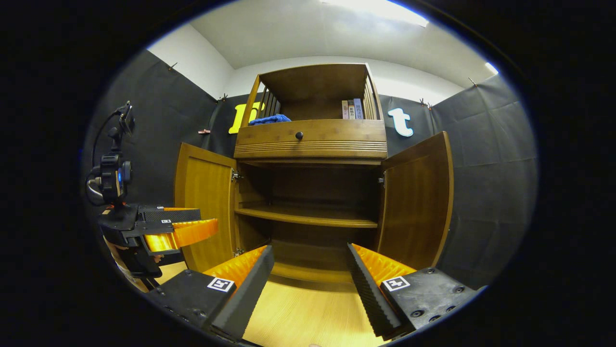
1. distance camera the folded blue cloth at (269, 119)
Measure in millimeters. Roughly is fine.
605
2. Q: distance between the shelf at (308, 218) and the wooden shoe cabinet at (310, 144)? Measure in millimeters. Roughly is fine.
284
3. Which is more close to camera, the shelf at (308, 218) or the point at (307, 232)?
shelf at (308, 218)
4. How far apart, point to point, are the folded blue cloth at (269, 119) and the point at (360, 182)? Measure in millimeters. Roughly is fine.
602
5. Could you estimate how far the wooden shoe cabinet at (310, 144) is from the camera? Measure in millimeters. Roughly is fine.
499
